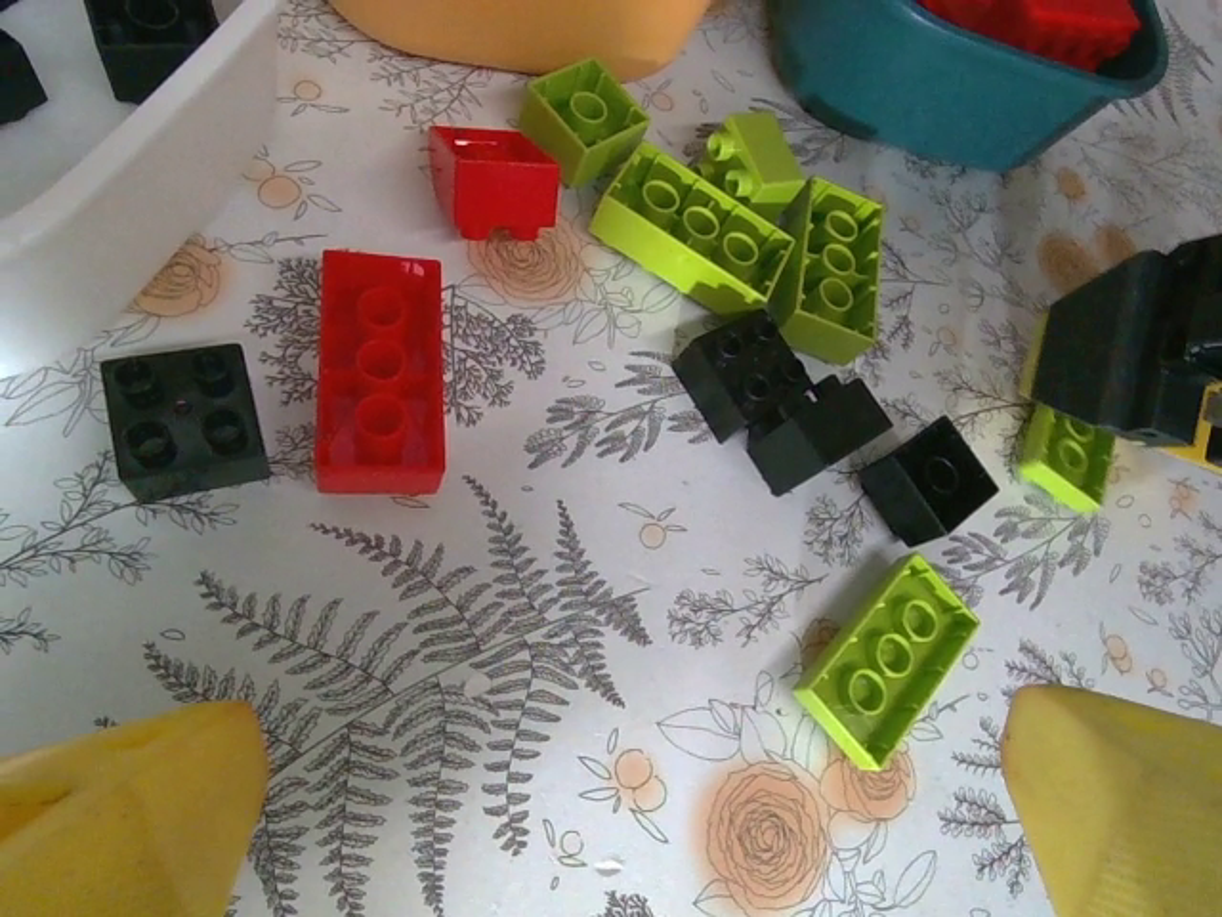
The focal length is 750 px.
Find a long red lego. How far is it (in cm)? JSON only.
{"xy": [379, 444], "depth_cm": 18.8}
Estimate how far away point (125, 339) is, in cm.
19.8
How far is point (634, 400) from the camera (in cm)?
24.3
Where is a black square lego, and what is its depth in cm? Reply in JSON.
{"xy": [180, 405], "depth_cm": 17.9}
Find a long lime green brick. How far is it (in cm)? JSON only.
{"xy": [881, 673], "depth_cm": 22.5}
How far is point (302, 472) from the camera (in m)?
0.202
